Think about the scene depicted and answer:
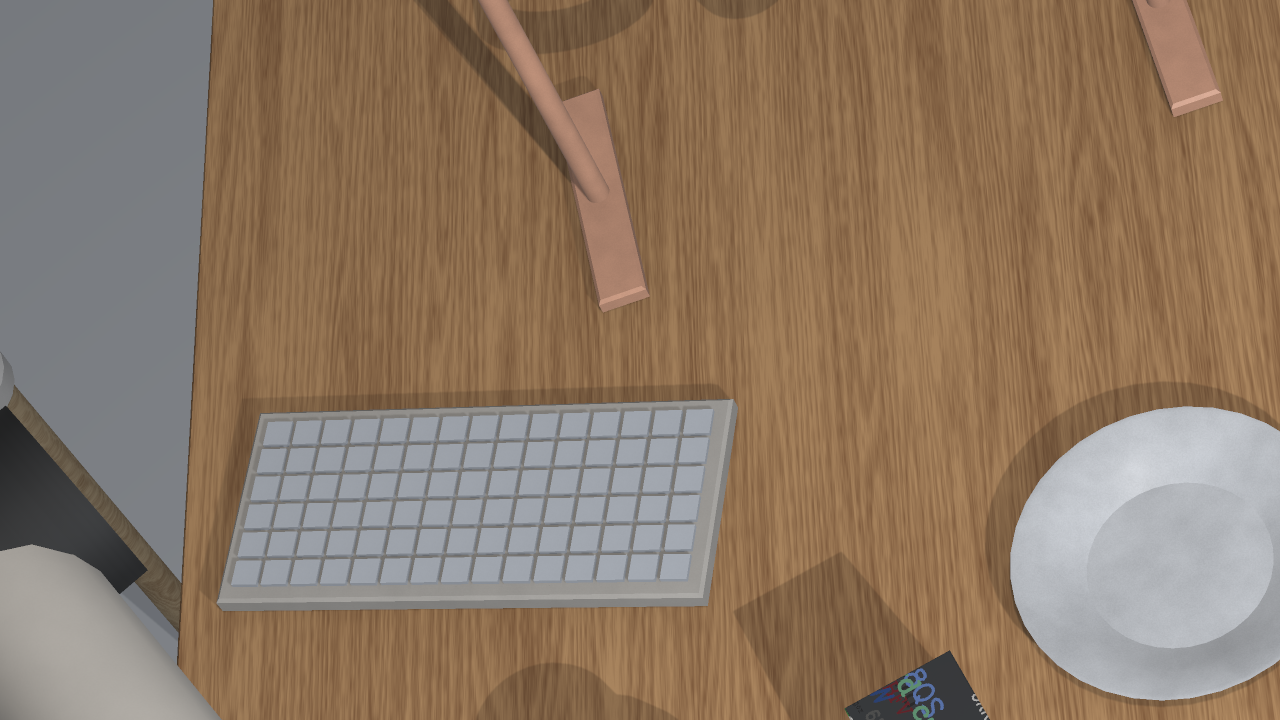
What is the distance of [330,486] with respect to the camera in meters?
2.140

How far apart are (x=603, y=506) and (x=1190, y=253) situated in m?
0.365

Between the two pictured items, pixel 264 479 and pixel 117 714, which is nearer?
pixel 117 714

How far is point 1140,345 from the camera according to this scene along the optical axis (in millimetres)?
2043

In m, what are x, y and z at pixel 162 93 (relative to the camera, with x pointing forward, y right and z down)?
(3.393, -0.448, -0.250)

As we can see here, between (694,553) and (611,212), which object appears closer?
(694,553)

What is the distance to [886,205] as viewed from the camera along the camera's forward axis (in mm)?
2148

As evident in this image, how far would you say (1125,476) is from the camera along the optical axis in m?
1.990

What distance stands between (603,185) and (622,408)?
0.516 ft

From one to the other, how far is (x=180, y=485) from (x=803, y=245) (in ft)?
3.681

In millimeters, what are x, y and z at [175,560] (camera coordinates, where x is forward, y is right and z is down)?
(3100, -398, 172)

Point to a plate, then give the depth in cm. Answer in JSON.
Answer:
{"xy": [1157, 554], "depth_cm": 196.4}

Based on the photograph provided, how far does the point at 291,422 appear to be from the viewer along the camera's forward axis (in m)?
2.174

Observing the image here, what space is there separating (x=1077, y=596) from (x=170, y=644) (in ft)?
4.160

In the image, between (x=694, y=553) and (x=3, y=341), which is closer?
(x=694, y=553)

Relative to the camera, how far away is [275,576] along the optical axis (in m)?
2.117

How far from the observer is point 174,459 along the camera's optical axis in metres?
3.158

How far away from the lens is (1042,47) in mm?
2175
